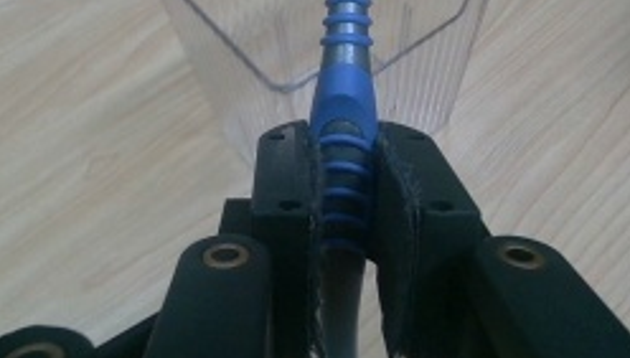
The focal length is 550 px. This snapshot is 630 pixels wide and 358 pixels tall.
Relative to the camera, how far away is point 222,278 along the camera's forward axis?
69 millimetres

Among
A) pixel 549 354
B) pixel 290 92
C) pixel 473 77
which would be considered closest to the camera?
pixel 549 354

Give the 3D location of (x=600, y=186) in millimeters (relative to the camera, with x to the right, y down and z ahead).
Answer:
(135, 3, 266)

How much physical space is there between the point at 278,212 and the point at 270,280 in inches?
0.45

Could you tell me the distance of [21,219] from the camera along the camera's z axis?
0.896 feet

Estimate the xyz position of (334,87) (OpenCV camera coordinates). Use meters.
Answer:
(0.004, -0.019, 0.115)

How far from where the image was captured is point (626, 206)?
26.1 centimetres

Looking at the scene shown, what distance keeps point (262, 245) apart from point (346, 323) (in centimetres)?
4.2

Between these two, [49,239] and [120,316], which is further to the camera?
[49,239]

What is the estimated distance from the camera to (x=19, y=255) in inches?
10.38

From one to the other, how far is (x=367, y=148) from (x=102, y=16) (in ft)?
0.989

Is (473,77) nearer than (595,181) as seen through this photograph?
No

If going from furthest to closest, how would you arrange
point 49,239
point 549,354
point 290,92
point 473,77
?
point 473,77
point 49,239
point 290,92
point 549,354

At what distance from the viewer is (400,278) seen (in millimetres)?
84

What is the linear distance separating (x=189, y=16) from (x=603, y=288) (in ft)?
0.668

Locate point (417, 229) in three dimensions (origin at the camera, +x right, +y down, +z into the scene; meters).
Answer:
(0.014, 0.007, 0.079)

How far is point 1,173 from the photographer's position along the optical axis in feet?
0.946

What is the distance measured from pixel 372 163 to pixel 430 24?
0.176 meters

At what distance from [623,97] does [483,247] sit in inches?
10.26

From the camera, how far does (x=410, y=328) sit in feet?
0.271

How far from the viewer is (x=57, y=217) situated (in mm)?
273

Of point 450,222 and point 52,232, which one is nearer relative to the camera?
point 450,222

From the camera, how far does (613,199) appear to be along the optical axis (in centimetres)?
26.3
